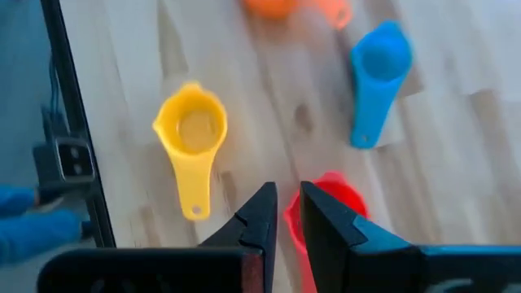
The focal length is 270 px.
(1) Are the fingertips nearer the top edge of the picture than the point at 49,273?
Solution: yes
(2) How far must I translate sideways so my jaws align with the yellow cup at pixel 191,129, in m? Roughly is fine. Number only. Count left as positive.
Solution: 0.10
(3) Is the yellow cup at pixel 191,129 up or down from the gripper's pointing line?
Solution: down
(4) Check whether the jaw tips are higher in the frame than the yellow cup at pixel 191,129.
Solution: no
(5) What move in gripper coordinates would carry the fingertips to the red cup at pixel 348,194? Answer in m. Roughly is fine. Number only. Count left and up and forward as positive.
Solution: [-0.07, -0.08, 0.14]
